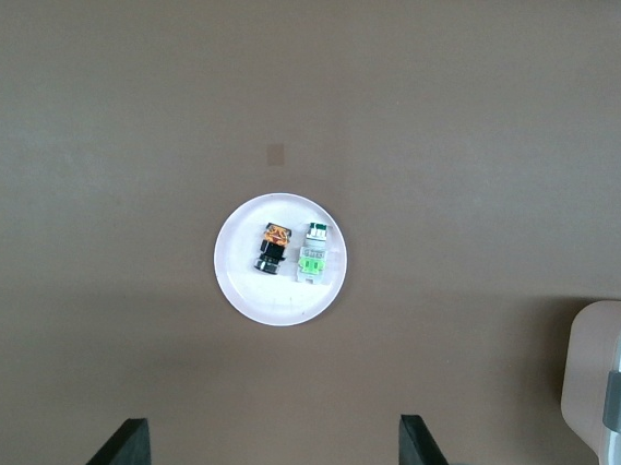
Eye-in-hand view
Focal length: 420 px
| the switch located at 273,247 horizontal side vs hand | Left |
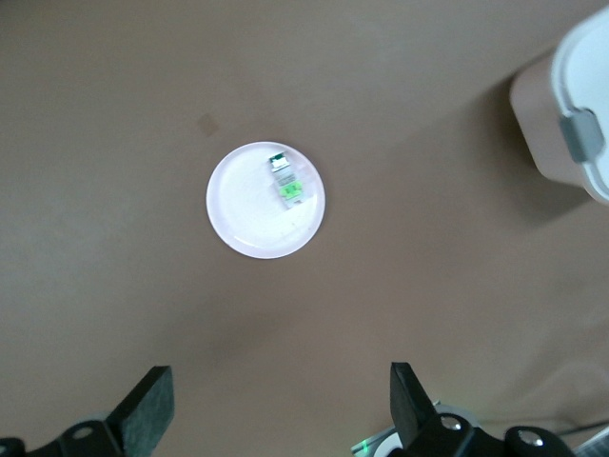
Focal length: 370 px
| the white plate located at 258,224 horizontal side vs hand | Left |
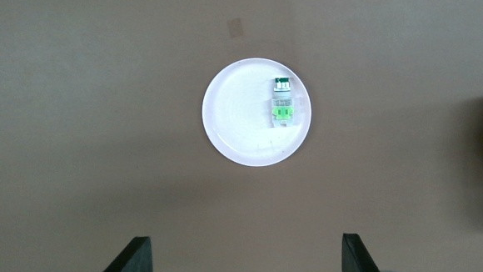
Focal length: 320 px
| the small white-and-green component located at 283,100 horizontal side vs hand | Right |
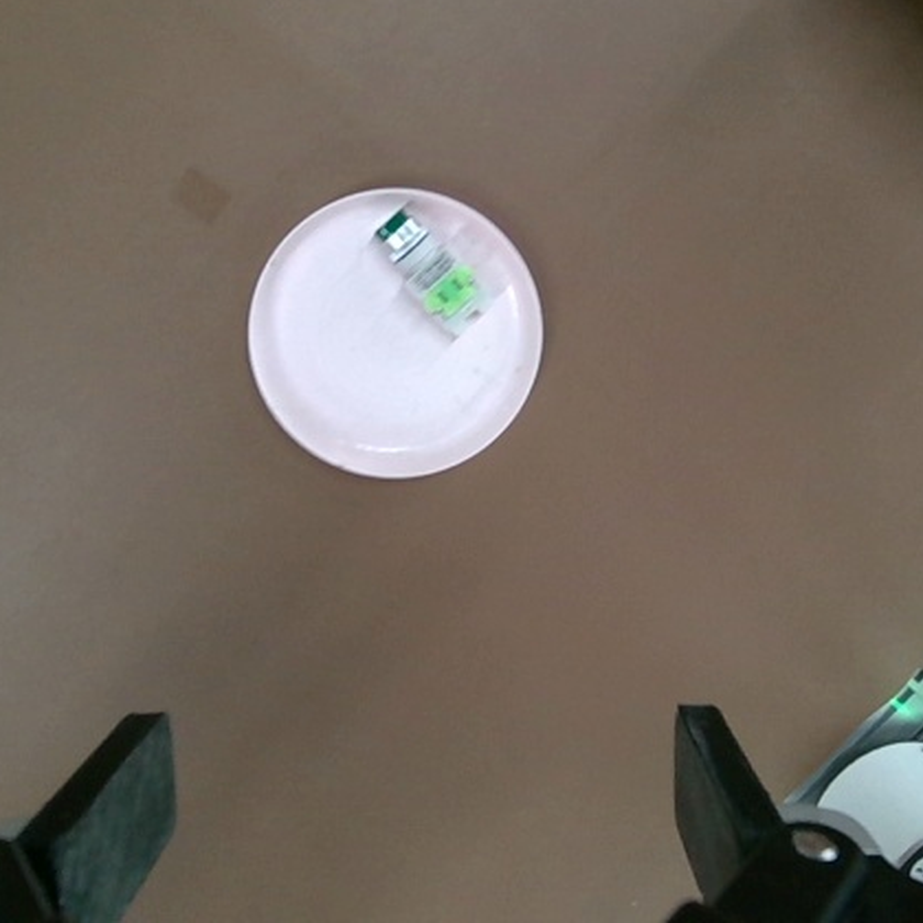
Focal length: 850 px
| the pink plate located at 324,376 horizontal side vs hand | Left |
